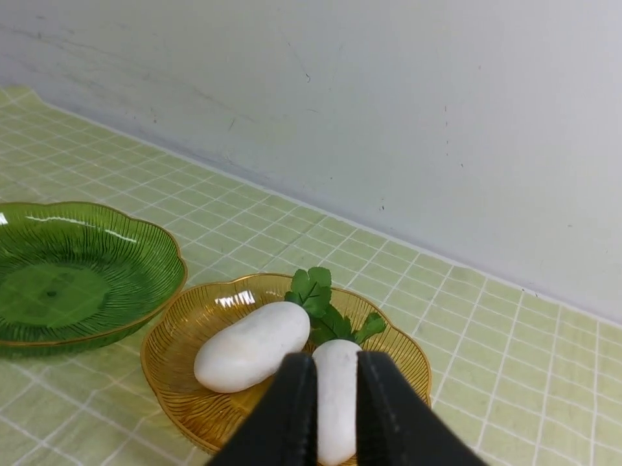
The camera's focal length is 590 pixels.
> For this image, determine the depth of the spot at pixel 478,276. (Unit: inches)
The camera is 31.6 in from the spot at pixel 478,276.
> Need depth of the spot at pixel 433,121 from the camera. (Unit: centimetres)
The depth is 77.3 cm.
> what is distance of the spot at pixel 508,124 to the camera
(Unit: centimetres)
About 73.0 cm from the camera.
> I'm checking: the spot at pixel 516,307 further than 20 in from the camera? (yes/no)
yes
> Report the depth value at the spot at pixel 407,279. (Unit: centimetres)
Its depth is about 75.6 cm.
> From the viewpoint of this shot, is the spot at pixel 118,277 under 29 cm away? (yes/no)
no
